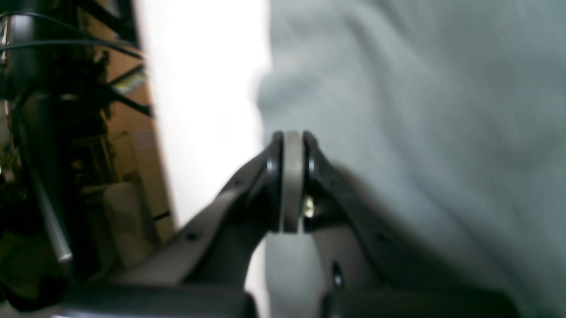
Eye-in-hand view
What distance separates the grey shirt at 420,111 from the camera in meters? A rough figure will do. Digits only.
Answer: 0.13
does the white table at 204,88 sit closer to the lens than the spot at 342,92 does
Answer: No.
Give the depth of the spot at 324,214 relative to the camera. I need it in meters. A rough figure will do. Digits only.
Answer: 0.09
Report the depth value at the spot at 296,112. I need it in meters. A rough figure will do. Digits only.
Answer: 0.18
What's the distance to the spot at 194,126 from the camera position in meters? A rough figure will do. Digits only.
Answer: 0.26
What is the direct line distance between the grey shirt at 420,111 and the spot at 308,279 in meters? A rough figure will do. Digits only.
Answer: 0.15
